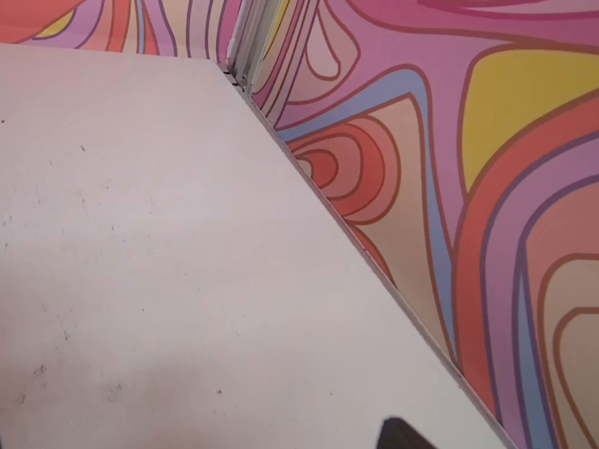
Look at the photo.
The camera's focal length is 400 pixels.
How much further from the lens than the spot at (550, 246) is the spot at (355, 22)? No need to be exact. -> 11 cm.
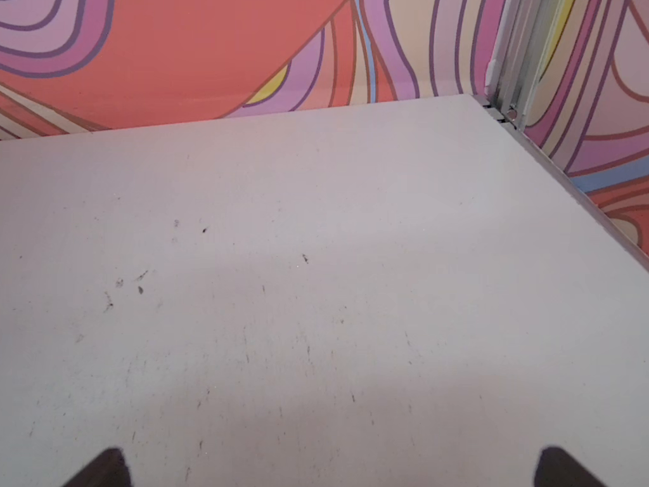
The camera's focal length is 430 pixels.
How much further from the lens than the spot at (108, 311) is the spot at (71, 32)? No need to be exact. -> 12 cm.
